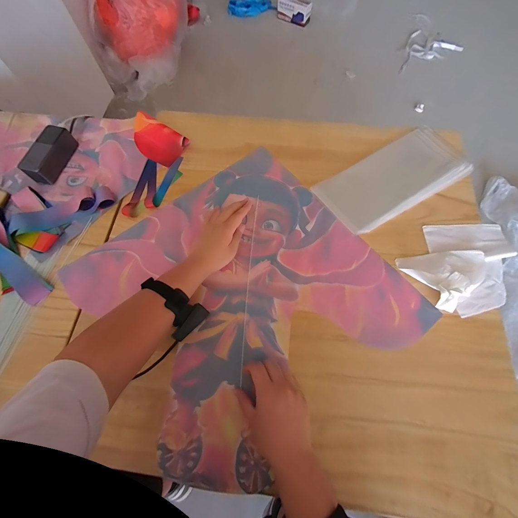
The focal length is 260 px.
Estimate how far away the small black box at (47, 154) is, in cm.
61.0
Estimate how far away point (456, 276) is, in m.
0.49
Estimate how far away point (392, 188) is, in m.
0.56
